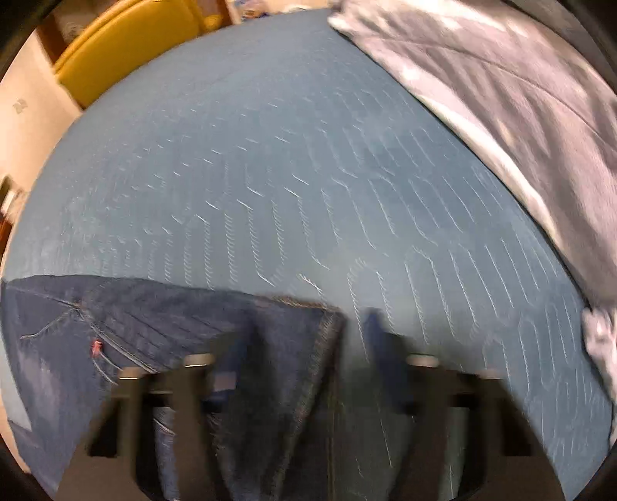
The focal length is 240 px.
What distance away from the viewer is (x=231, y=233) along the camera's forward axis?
0.138 meters

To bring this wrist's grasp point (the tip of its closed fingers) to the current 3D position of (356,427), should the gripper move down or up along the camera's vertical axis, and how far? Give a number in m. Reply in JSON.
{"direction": "down", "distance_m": 0.046}

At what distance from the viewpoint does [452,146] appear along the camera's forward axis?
0.536 ft

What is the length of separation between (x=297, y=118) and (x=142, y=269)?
0.571 ft

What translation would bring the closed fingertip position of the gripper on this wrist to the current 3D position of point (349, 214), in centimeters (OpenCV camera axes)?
(2.2, -6.1, 0.9)

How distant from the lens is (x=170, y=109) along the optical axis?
0.224 m

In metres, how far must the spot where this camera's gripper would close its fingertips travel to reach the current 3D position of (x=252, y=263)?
0.046

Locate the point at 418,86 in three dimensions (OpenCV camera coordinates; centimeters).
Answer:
(12.0, -18.5, 19.1)

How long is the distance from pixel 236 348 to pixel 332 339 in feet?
0.155

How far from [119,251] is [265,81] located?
0.804 ft

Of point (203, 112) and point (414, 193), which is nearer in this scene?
point (414, 193)

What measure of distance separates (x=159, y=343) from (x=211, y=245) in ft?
0.223

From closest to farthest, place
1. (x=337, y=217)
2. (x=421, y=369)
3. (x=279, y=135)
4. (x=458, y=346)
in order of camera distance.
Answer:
(x=421, y=369) → (x=458, y=346) → (x=337, y=217) → (x=279, y=135)

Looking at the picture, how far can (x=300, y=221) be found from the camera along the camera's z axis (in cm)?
13.9

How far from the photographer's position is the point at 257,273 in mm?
126

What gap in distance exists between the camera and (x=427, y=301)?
114 millimetres

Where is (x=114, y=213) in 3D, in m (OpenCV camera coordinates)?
(-0.175, -0.037, 0.156)

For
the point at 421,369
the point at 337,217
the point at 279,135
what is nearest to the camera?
the point at 421,369

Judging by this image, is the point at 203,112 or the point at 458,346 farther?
the point at 203,112

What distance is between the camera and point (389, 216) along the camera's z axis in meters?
0.137

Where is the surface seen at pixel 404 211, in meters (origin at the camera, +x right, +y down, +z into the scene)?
(0.059, -0.027, 0.138)

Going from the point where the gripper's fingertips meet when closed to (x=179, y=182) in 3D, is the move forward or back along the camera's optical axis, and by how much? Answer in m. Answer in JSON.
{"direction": "forward", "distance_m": 0.032}

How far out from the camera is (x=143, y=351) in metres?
0.107

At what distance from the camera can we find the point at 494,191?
142mm

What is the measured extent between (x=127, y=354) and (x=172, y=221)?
0.097m

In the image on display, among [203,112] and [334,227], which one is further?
[203,112]

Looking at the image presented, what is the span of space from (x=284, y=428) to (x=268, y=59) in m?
0.426
